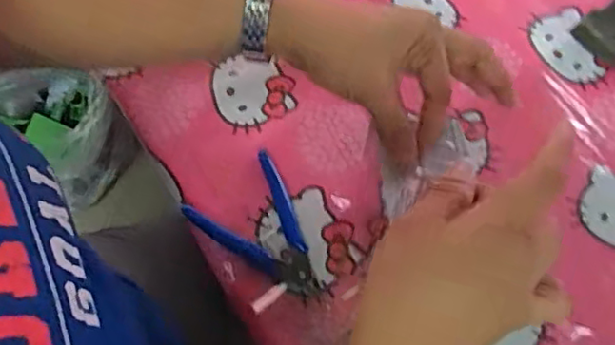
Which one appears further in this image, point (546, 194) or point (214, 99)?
point (214, 99)

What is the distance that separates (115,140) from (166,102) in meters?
0.695

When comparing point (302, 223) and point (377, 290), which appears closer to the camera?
point (377, 290)

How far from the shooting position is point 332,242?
0.501 meters

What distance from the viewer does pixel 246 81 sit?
0.564m

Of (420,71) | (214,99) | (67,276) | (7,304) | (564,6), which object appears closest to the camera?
(7,304)

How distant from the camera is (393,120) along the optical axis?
1.203 ft

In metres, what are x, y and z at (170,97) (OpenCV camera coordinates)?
(-0.125, -0.069, 0.560)

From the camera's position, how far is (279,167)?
0.527 meters

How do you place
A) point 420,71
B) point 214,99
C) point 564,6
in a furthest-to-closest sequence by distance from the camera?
point 564,6, point 214,99, point 420,71

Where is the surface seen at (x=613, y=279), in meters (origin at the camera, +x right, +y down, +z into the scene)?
(0.229, 0.079, 0.490)

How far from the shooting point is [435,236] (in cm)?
30.4

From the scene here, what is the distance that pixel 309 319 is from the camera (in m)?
0.472

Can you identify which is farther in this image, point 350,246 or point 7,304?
point 350,246

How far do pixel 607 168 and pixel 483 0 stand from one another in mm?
200

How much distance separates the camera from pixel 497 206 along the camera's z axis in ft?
1.018

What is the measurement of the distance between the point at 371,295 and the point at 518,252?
7.4 centimetres

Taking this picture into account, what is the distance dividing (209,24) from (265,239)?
20.0 cm

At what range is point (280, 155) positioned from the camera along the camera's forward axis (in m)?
0.532

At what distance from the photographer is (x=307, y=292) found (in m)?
0.481

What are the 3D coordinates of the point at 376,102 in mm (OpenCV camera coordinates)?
(40, -42, 365)

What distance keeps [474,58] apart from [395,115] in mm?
72

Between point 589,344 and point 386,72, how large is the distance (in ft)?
0.850
